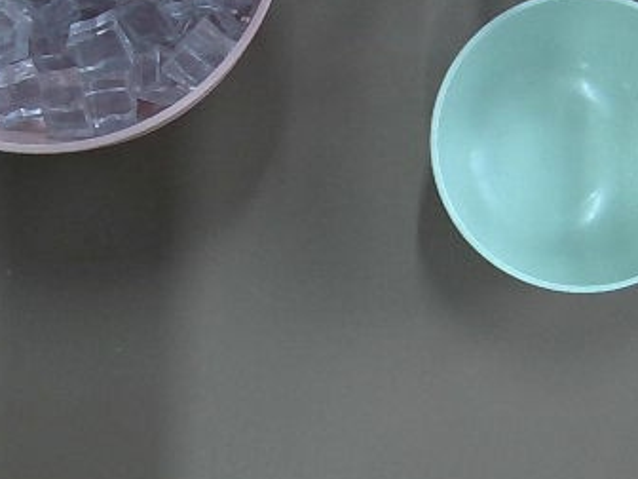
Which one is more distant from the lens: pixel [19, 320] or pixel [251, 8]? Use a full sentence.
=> Looking at pixel [19, 320] and pixel [251, 8], the one further back is pixel [19, 320].
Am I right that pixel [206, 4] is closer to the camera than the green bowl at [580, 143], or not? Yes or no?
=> Yes.
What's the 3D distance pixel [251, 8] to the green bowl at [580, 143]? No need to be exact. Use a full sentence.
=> The real-world distance between pixel [251, 8] and the green bowl at [580, 143] is approximately 18 centimeters.
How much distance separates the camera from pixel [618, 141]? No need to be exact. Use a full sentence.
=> The image puts pixel [618, 141] at a depth of 44 centimeters.
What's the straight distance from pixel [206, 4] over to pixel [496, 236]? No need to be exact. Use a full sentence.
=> A straight line from pixel [206, 4] to pixel [496, 236] would be 17 centimeters long.
